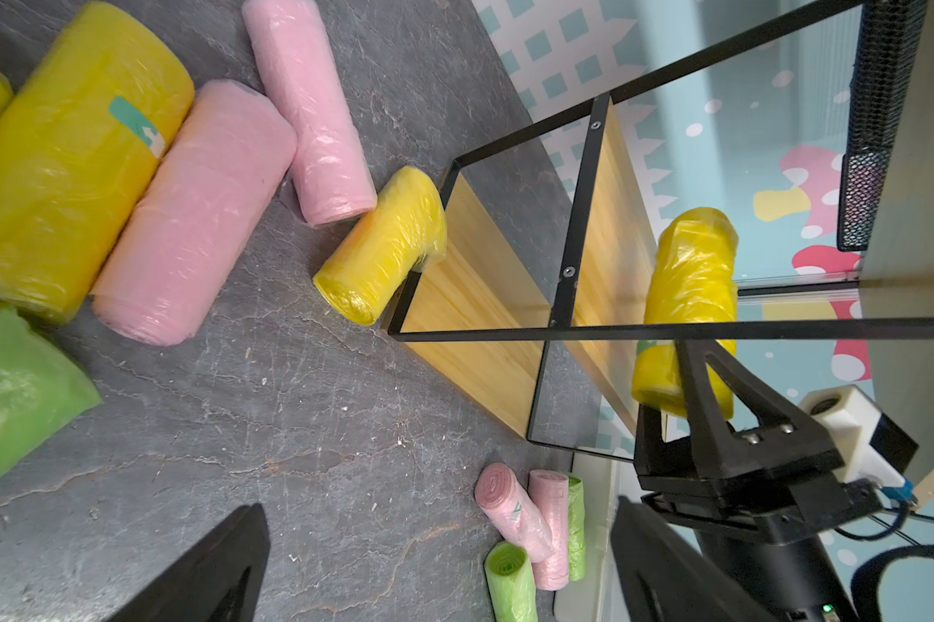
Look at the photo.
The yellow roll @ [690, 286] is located 23.4 cm from the end effector's fingertips.
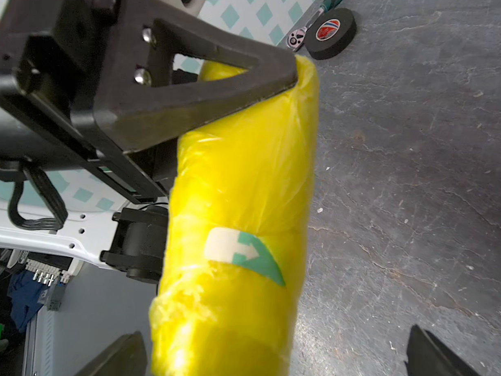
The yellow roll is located 4.4 cm from the end effector's fingertips.
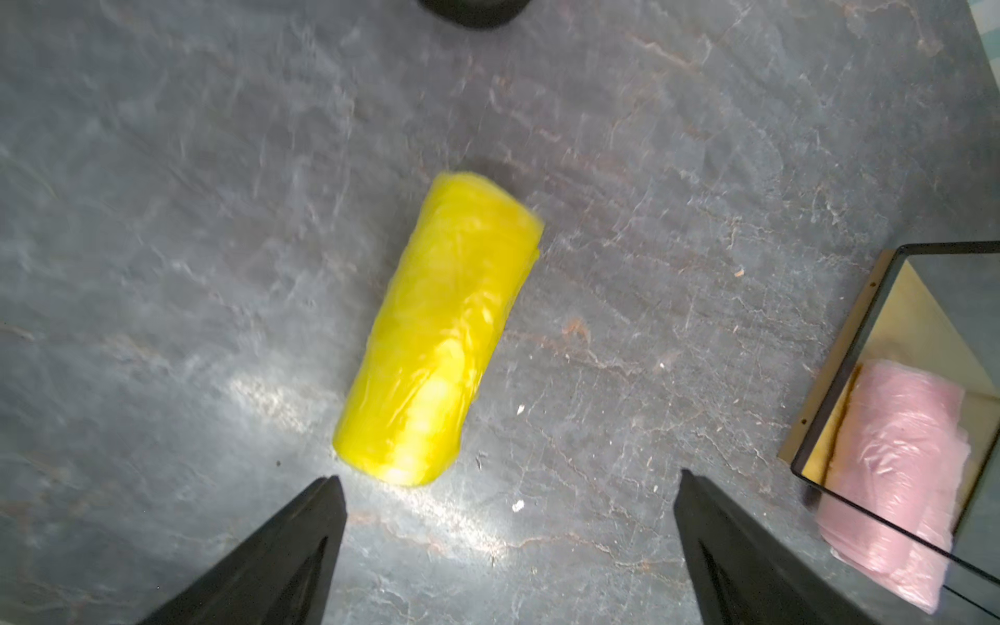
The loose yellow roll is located 7.7 cm from the end effector's fingertips.
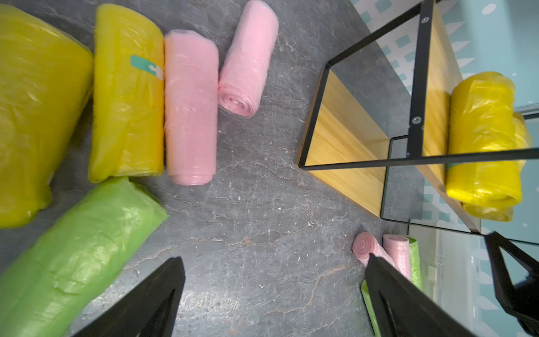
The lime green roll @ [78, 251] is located 13.8 cm from the end effector's fingertips.
